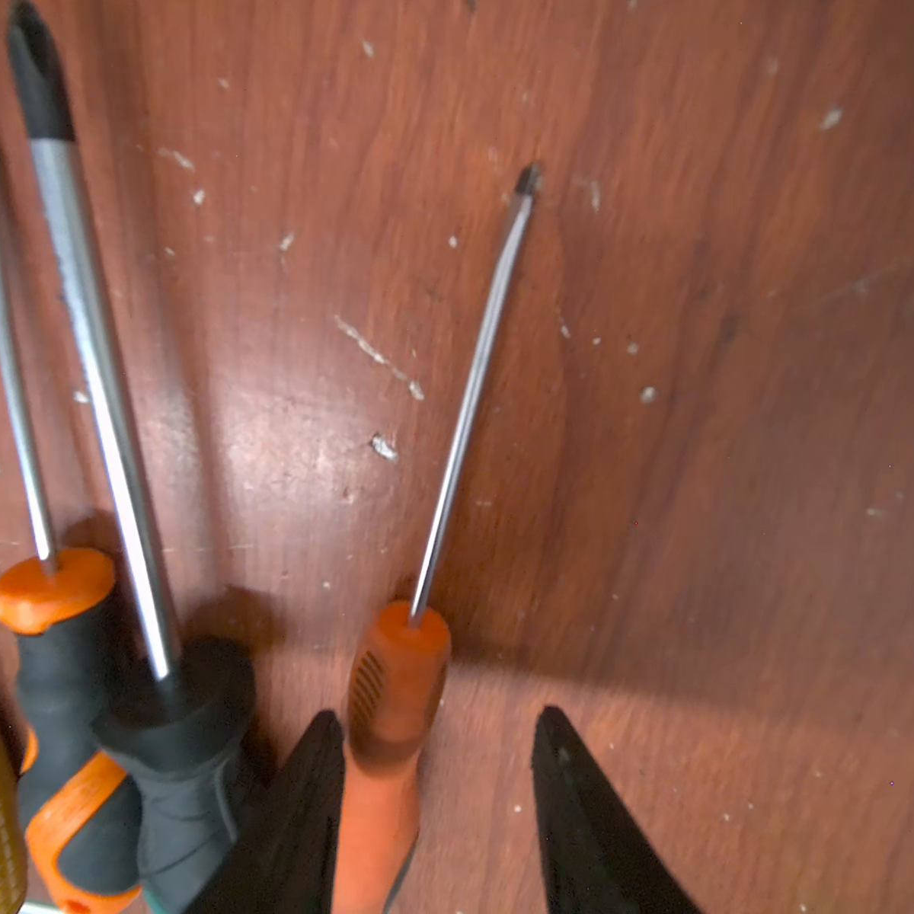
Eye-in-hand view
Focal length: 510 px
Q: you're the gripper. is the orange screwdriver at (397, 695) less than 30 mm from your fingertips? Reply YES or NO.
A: YES
